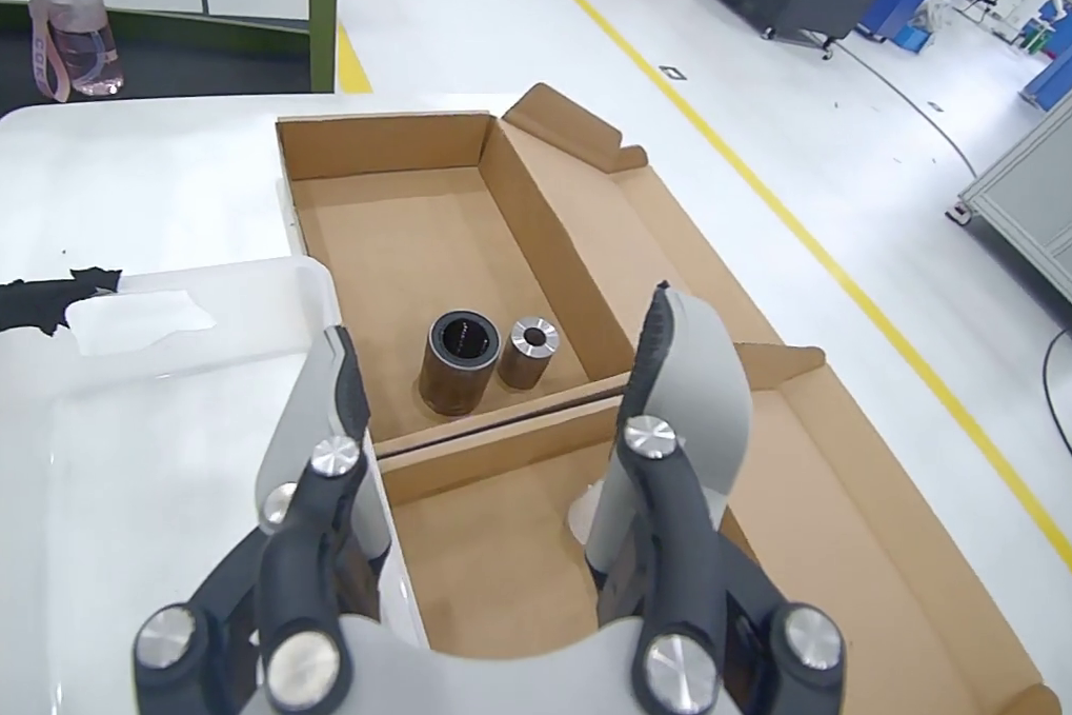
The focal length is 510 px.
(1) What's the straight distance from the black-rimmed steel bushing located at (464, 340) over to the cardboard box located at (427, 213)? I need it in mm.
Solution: 190 mm
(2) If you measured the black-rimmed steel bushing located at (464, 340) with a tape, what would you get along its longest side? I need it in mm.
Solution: 81 mm
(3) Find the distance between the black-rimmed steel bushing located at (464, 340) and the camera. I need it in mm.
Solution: 369 mm
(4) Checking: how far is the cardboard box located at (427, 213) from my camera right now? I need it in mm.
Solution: 504 mm
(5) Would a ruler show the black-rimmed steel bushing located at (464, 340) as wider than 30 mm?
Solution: Yep
